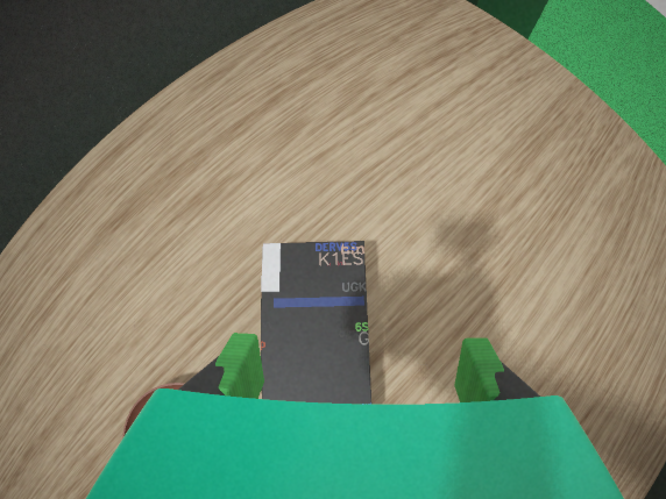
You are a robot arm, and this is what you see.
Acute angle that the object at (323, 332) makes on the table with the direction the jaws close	86°
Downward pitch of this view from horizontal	70°
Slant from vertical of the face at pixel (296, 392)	90°
